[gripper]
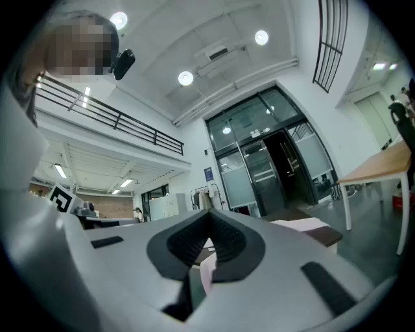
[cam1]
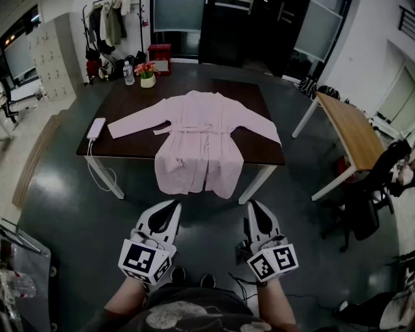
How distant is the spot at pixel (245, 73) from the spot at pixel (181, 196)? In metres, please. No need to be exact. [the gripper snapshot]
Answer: 5.6 m.
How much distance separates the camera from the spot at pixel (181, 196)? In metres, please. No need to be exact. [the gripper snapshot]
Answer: 3.5 m.
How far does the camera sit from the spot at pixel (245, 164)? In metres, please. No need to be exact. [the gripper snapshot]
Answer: 3.0 m.
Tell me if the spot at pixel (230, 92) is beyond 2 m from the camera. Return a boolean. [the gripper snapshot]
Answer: True
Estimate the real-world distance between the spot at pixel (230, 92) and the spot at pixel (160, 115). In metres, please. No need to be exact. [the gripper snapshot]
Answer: 3.1 m.
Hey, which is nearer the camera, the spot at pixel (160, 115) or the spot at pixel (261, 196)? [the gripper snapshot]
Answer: The spot at pixel (261, 196).
